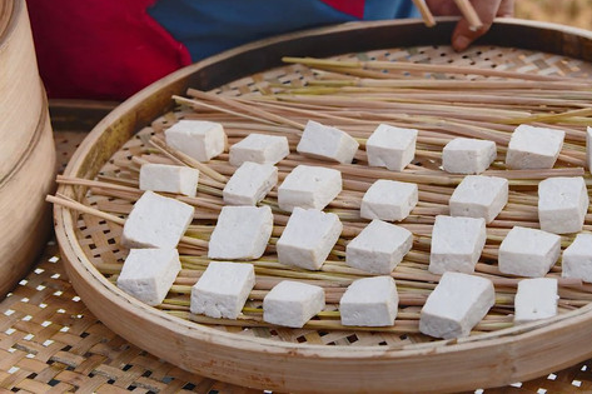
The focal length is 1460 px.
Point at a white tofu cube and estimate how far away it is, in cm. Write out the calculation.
Position in the image: (456, 305)
Endpoints: (421, 332), (489, 280)
Apparent span = √((489 − 421)² + (332 − 280)²) = 86 px
Physical span ≈ 5.8 cm
Depth = focal length × physical span / apparent span = 1460 × 5.8 / 86 = 98.5 cm
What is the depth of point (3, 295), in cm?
111.9
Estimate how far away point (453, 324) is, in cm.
97.8
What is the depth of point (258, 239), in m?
1.077
